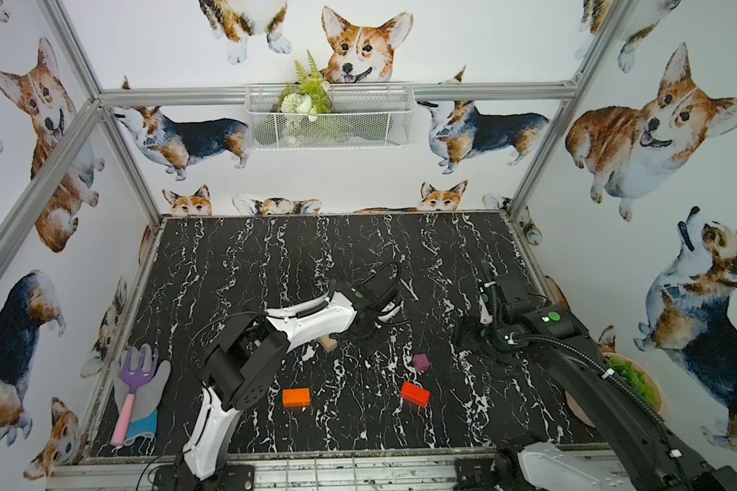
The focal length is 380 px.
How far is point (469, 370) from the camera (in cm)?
90.7
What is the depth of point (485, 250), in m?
1.15
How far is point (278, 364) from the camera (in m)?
0.53
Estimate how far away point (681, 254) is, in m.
0.72
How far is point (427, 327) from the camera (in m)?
0.98
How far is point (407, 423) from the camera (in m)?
0.83
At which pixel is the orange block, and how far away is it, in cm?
(293, 398), 85.1 cm
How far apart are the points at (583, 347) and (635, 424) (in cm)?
10.0
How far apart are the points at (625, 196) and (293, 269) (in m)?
0.82
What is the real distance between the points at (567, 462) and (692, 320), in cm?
38.3
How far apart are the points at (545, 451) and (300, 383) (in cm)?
49.9
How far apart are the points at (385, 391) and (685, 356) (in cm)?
57.6
